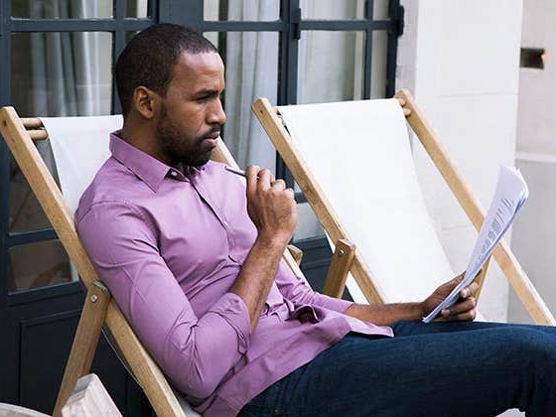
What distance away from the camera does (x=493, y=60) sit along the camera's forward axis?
865 centimetres

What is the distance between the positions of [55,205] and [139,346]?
51cm

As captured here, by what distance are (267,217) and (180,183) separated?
29 centimetres

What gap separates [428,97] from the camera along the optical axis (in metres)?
8.20

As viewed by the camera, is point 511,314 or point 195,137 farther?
point 511,314

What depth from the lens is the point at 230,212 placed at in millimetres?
5024

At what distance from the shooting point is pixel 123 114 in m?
4.93

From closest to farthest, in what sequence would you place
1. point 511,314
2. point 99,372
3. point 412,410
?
point 412,410
point 99,372
point 511,314

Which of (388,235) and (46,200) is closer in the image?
(46,200)

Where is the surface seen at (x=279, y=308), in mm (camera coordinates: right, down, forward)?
(3, 230, 4959)

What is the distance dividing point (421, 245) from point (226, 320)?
89.0 inches

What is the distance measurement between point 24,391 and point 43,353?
5.2 inches

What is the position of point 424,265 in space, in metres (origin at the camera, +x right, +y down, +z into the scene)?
(0.45, 0.18, 6.61)

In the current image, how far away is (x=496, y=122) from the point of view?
345 inches

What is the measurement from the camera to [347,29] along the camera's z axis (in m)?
7.84

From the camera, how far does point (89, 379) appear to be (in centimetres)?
318

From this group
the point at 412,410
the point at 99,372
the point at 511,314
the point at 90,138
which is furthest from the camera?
the point at 511,314

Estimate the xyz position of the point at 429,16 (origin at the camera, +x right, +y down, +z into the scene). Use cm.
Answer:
(57, -73, 813)

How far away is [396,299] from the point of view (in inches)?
246

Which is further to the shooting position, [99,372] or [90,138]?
[99,372]

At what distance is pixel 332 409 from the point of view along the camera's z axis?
450 centimetres

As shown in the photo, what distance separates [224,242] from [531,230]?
9.24 metres

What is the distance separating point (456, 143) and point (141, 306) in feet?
13.7
